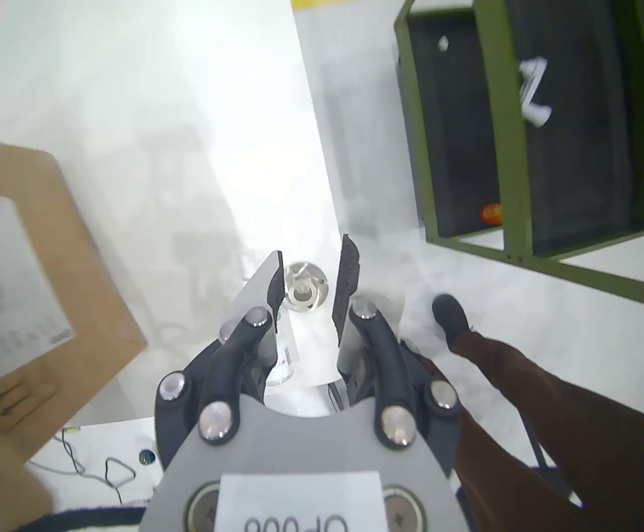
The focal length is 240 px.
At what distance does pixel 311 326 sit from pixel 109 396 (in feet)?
0.90

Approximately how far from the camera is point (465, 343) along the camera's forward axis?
2.705 feet

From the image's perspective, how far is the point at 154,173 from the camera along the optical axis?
242mm

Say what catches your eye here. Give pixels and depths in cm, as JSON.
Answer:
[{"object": "flange", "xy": [304, 288], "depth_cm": 25.8}]

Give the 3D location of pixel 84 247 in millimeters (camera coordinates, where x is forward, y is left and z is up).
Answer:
(247, 245, 10)

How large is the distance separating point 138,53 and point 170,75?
0.127 feet

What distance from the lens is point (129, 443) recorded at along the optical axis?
38.58 inches

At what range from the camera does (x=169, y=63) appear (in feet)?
0.73

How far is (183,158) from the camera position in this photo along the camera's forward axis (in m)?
0.24

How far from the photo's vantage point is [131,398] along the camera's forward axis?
293mm

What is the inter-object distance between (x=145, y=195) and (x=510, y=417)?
1.57 metres

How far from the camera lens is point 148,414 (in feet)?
0.98

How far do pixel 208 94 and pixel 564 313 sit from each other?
1.45 m

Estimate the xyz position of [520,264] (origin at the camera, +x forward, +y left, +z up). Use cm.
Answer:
(43.8, -39.1, -1.5)

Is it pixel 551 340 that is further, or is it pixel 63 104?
pixel 551 340

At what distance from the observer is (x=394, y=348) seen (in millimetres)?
77

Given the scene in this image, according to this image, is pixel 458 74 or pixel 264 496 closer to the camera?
pixel 264 496

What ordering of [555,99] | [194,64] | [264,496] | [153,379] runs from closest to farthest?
[264,496], [194,64], [153,379], [555,99]
